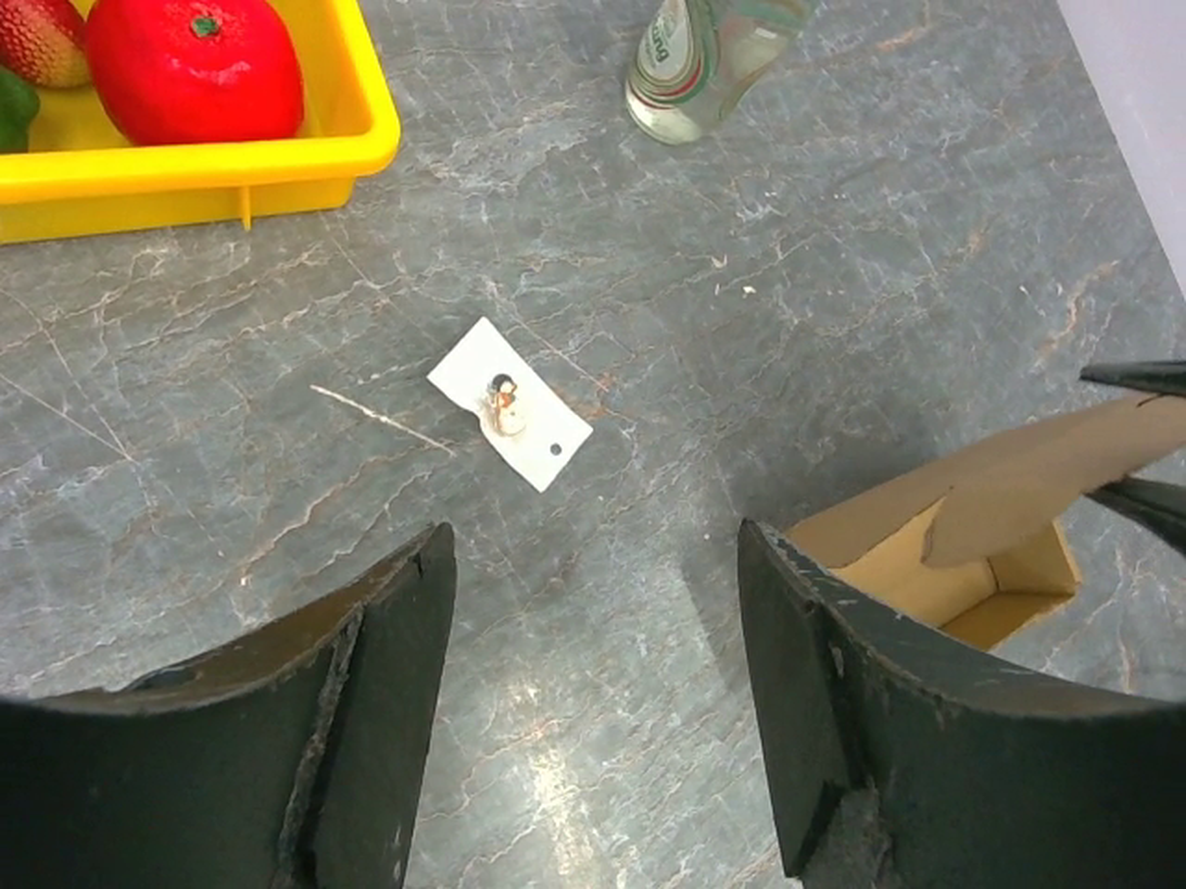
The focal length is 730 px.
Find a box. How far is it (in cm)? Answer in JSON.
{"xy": [80, 184], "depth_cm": 24.4}
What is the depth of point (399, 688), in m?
0.107
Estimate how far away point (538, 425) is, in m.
0.357
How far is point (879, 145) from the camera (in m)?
0.528
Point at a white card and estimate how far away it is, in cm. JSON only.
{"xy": [553, 434], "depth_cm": 36.0}
